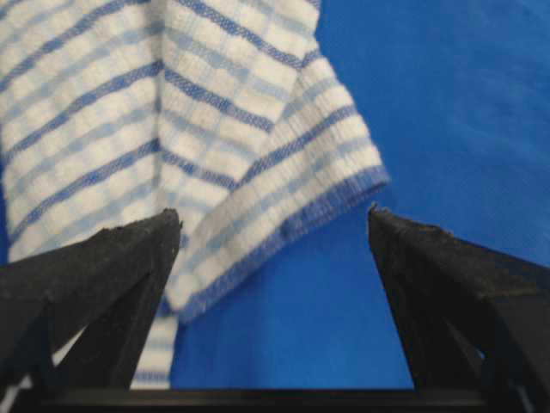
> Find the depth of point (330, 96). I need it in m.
Its depth is about 0.207 metres.
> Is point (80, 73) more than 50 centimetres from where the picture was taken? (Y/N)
N
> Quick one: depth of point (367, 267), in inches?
It's about 8.0 inches away.
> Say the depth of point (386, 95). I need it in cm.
Roughly 21.4 centimetres.
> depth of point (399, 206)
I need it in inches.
8.1 inches or so.
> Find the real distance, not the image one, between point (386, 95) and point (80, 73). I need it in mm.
The distance is about 121 millimetres.
